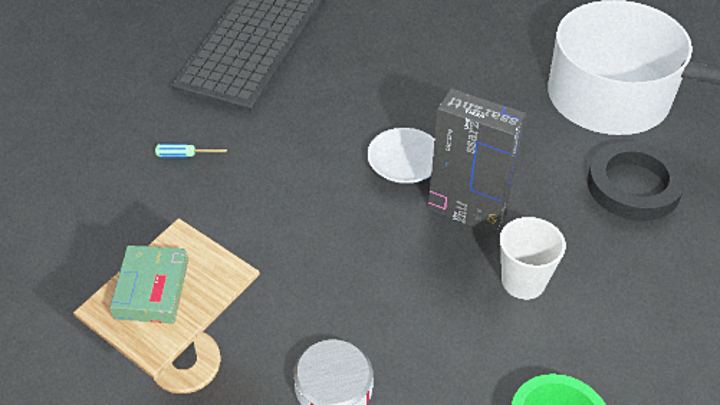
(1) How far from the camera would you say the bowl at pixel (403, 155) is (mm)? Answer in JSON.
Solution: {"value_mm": 1253}
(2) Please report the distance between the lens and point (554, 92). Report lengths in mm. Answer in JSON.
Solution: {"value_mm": 1312}
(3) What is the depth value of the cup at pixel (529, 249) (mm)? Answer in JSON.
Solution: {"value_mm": 1123}
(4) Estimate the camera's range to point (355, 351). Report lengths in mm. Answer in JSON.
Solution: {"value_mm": 1025}
